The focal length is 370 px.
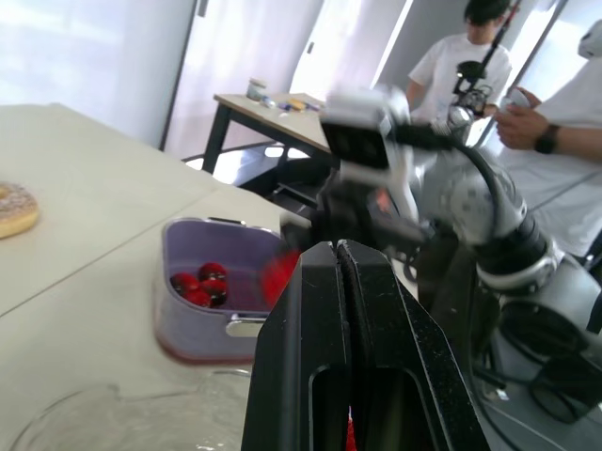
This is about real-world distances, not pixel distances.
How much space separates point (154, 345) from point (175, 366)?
3.0 cm

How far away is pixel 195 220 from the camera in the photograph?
1.324 feet

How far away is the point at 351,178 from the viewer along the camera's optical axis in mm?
244

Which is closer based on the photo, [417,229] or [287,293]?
[287,293]

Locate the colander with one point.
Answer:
[180,283]

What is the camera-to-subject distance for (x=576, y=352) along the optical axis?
0.996ft

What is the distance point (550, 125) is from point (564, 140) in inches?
1.99

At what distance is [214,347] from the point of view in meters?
0.316

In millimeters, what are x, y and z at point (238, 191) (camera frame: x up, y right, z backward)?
(65, -123, -712)

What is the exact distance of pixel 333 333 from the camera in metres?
0.061

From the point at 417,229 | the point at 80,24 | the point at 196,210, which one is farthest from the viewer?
the point at 80,24

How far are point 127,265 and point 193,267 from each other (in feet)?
0.233

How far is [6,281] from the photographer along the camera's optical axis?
1.105 ft

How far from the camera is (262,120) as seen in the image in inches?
50.41

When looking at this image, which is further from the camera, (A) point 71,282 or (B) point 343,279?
(A) point 71,282

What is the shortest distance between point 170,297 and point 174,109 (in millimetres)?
1137

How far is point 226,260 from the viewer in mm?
440

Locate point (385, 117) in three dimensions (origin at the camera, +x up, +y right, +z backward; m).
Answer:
(0.060, 0.046, -0.207)
